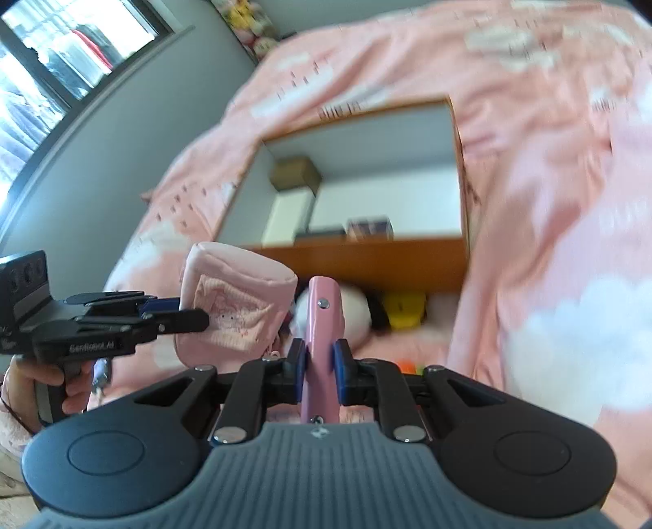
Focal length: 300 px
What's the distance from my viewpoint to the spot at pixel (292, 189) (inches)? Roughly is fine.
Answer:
18 in
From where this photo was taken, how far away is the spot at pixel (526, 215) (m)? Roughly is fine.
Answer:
0.22 m
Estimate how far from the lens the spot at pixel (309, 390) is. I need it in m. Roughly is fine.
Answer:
0.12 m
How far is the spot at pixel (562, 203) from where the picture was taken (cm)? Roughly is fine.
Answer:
20 cm
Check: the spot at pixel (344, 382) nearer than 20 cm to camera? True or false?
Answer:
True
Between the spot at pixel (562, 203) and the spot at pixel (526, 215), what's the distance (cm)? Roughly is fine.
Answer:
4 cm
